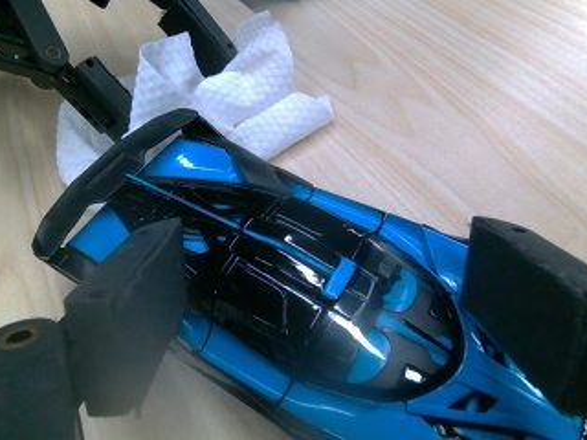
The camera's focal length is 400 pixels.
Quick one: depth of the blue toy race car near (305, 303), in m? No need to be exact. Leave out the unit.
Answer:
0.10
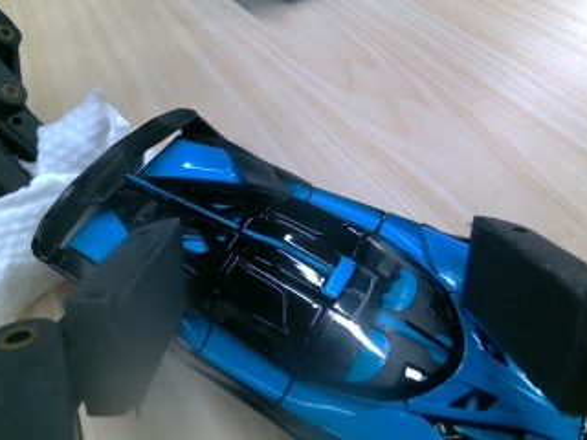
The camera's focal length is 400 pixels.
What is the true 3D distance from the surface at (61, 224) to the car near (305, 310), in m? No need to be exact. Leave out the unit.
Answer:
0.08
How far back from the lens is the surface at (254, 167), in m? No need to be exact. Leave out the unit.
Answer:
0.13
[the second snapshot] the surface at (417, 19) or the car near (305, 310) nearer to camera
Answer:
car near (305, 310)
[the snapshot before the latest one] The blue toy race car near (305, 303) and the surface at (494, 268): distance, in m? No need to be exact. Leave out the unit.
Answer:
0.04
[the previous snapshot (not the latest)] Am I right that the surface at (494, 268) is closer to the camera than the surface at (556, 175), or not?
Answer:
Yep
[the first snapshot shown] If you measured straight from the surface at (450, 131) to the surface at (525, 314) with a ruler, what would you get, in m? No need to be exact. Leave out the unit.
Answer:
0.12
